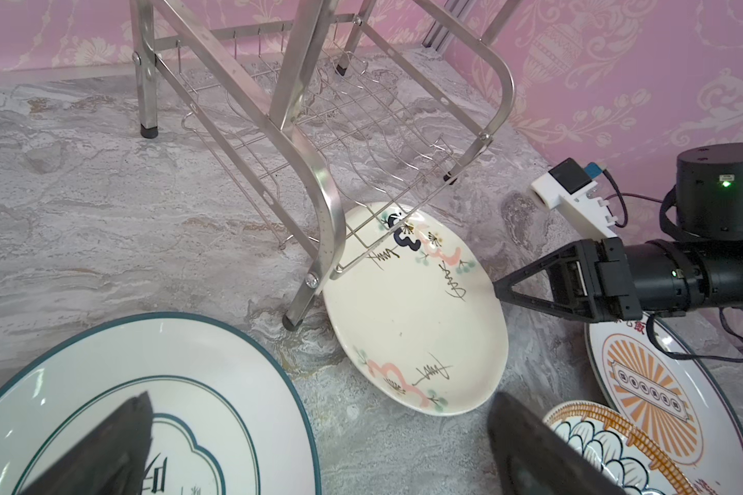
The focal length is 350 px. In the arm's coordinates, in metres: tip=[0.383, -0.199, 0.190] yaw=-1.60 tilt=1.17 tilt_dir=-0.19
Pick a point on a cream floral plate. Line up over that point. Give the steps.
Cream floral plate: at (414, 313)
Where the gripper would land: (223, 472)
Gap right in the image ≈ 0.166 m
Gap up in the image ≈ 0.123 m
Image right, in the arm's axes = (cos(yaw), sin(yaw)) = (cos(-1.60), sin(-1.60)) = (-0.029, -1.000)
Image up, in the arm's axes = (-sin(yaw), cos(yaw)) = (1.000, -0.029)
Move = gap right * image right + gap up * image up = 0.166 * (-0.029, -1.000) + 0.123 * (1.000, -0.029) = (0.118, -0.170) m
New position = tip + move = (0.383, -0.199) + (0.118, -0.170) = (0.501, -0.369) m
Length of the move = sqrt(0.118^2 + (-0.170)^2) = 0.207 m
Already lined up (within 0.02 m)? 0.207 >= 0.02, so no
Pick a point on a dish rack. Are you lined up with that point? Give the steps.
Dish rack: at (325, 113)
Where the gripper would land: (223, 472)
Gap right in the image ≈ 0.077 m
Gap up in the image ≈ 0.380 m
Image right, in the arm's axes = (cos(yaw), sin(yaw)) = (cos(-1.60), sin(-1.60)) = (-0.029, -1.000)
Image up, in the arm's axes = (-sin(yaw), cos(yaw)) = (1.000, -0.029)
Move = gap right * image right + gap up * image up = 0.077 * (-0.029, -1.000) + 0.380 * (1.000, -0.029) = (0.378, -0.088) m
New position = tip + move = (0.383, -0.199) + (0.378, -0.088) = (0.761, -0.287) m
Length of the move = sqrt(0.378^2 + (-0.088)^2) = 0.388 m
Lined up (within 0.02 m)? 0.388 >= 0.02, so no
